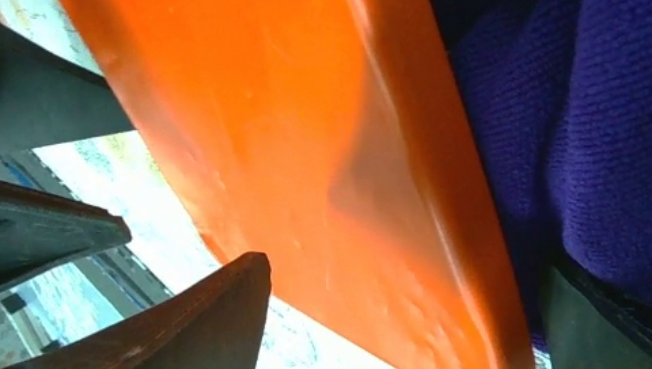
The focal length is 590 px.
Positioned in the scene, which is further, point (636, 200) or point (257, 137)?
point (257, 137)

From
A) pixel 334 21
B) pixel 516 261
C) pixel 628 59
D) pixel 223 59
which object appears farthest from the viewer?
pixel 223 59

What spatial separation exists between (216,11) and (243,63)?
13mm

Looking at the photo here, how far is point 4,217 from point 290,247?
0.310 feet

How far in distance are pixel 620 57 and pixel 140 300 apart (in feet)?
1.396

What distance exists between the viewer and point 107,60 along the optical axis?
22.7cm

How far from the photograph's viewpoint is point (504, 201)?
118mm

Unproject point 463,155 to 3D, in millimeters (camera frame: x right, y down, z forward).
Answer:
(27, -6, 113)

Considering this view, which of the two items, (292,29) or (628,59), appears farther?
(292,29)

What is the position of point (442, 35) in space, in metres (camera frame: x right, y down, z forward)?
(0.022, -0.028, 0.111)

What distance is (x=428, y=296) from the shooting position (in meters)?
0.135

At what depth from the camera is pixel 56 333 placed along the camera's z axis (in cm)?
86.4

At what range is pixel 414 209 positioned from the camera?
11.9 cm

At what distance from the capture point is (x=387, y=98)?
107 millimetres

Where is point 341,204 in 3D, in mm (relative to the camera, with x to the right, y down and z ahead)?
(4, 5, 144)

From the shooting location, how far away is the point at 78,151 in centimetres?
38.1

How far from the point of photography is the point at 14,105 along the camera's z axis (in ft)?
0.858

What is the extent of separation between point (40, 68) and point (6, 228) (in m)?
0.075

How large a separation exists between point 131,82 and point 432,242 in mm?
141

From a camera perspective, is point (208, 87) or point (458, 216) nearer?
point (458, 216)

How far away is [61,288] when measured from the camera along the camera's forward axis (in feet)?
2.118

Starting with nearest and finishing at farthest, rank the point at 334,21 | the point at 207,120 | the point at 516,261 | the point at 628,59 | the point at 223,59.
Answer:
the point at 628,59, the point at 334,21, the point at 516,261, the point at 223,59, the point at 207,120

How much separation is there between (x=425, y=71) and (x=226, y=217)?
134 millimetres
